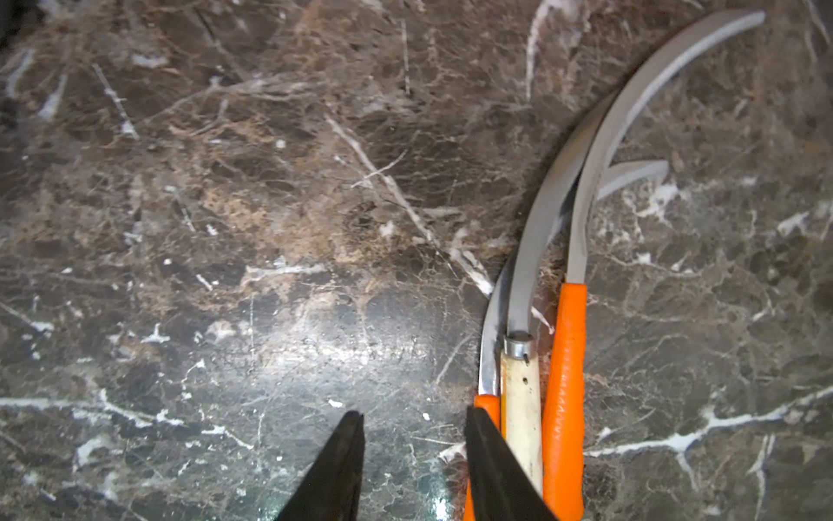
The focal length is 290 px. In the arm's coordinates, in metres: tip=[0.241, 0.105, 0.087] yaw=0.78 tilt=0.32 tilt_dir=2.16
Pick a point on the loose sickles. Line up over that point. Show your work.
Loose sickles: at (523, 405)
Spot straight below the gripper: (408, 328)
Error right in the picture ≈ 0.065 m
Error up in the picture ≈ -0.036 m
Picture right, in the arm's axes = (cos(yaw), sin(yaw)) = (cos(0.78), sin(0.78)) = (0.711, 0.703)
Picture up, in the arm's axes = (-sin(yaw), cos(yaw)) = (-0.703, 0.711)
Move = error right * picture right + error up * picture up = 0.065 * (0.711, 0.703) + (-0.036) * (-0.703, 0.711) = (0.072, 0.020) m
Goal = tip + move = (0.241, 0.105) + (0.072, 0.020) = (0.313, 0.125) m
Distance to move = sqrt(0.072^2 + 0.020^2) = 0.075 m
Lined up before moving (within 0.02 m)? 0.075 >= 0.02, so no
